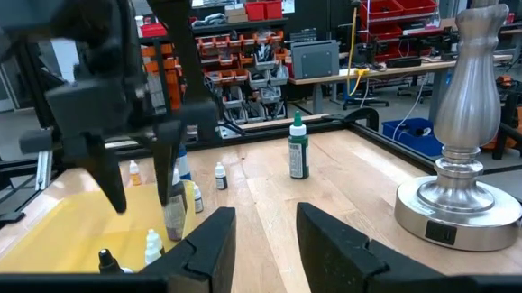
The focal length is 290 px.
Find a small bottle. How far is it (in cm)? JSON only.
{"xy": [297, 130], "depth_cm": 50.2}
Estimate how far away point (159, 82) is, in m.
2.595
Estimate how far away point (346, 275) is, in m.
0.068
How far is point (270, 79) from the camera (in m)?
2.253
